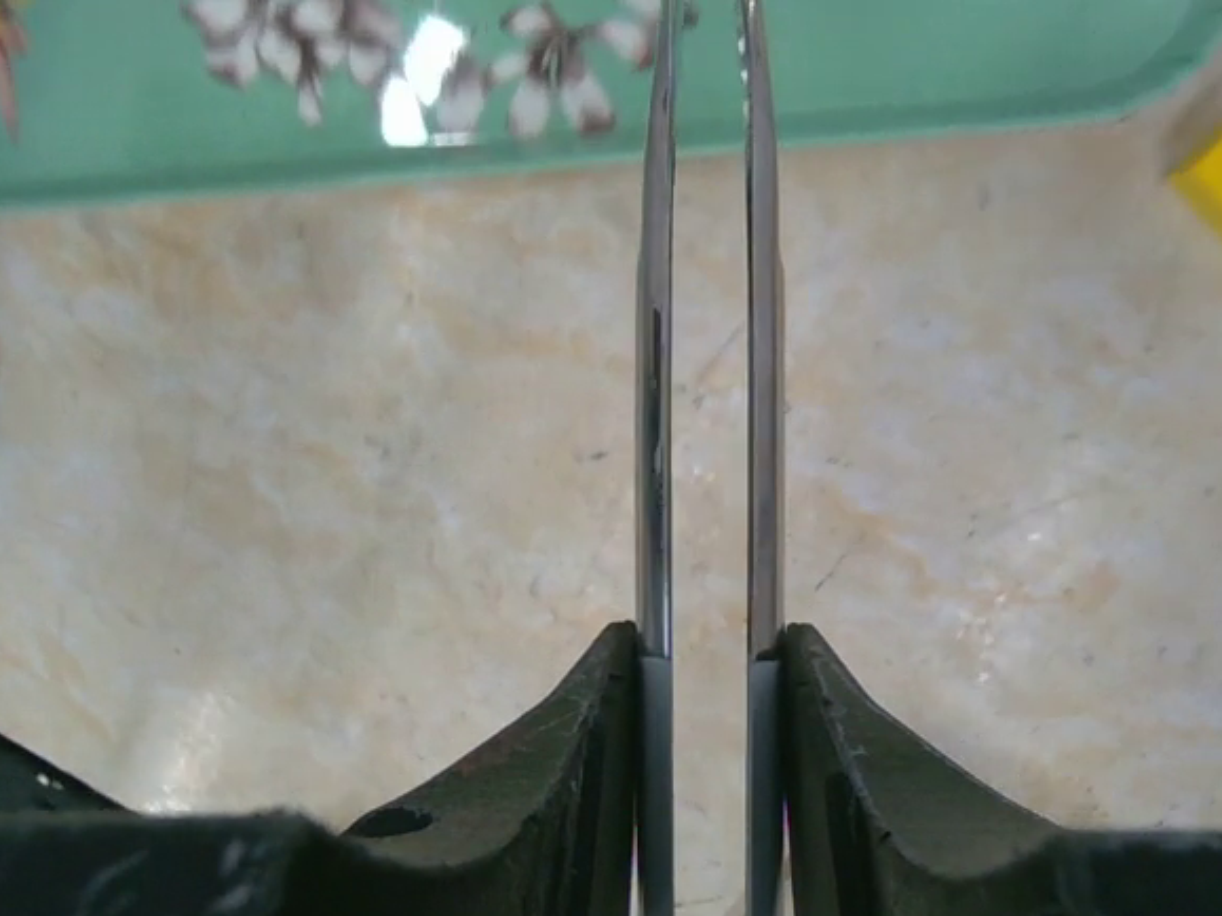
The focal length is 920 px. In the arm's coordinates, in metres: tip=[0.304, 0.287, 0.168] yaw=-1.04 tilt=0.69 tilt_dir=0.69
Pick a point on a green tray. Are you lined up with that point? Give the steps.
Green tray: pixel (134, 127)
Spot straight below the gripper: (783, 487)
Error right in the picture ≈ -0.212 m
Error up in the picture ≈ 0.113 m
Picture right, in the arm's axes = (cos(yaw), sin(yaw)) = (cos(-1.04), sin(-1.04)) = (0.506, -0.862)
Picture up, in the arm's axes = (-sin(yaw), cos(yaw)) = (0.862, 0.506)
Move = error right × picture right + error up × picture up = -0.212 × (0.506, -0.862) + 0.113 × (0.862, 0.506) = (-0.010, 0.240) m
New position = tip + move = (0.304, 0.287) + (-0.010, 0.240) = (0.294, 0.527) m
Length of the move = √((-0.010)² + 0.240²) = 0.240 m
Lined up (within 0.02 m)? 0.240 ≥ 0.02, so no
